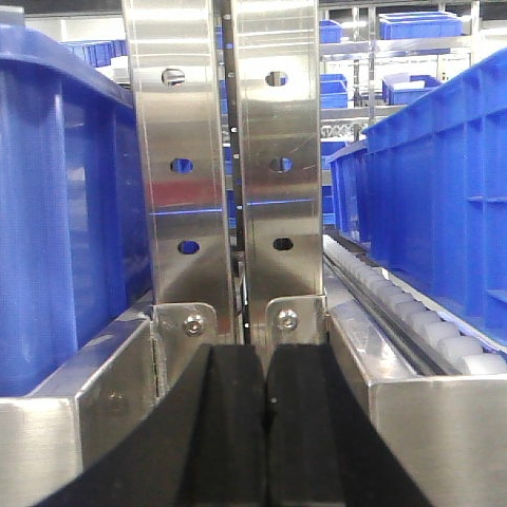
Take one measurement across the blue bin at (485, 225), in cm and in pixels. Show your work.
Actual span ≈ 15.0 cm
Edge pixels: (485, 59), (485, 332)
Apparent span = 332 - 59 = 273 px
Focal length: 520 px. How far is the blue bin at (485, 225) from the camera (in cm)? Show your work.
Distance from the camera = focal length * actual span / apparent span = 520 * 15.0 / 273 = 28.6 cm
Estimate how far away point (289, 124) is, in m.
0.296
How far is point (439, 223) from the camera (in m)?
0.354
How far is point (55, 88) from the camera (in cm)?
24.3
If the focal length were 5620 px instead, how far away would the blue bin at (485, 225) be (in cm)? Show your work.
Distance from the camera = focal length * actual span / apparent span = 5620 * 15.0 / 273 = 308.8 cm
